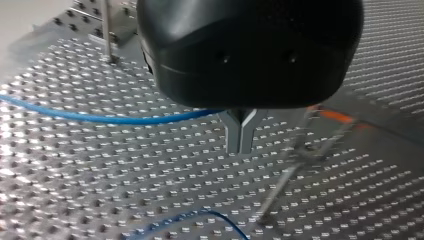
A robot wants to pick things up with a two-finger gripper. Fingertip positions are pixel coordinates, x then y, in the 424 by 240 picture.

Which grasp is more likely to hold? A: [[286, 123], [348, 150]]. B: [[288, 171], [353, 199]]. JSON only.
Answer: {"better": "A", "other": "finger_hits_object"}

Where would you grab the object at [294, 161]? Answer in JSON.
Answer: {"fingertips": [[284, 125], [339, 163]]}

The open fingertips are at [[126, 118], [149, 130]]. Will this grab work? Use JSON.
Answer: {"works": false, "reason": "finger_hits_object"}

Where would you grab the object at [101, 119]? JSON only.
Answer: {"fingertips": [[128, 132], [146, 116]]}

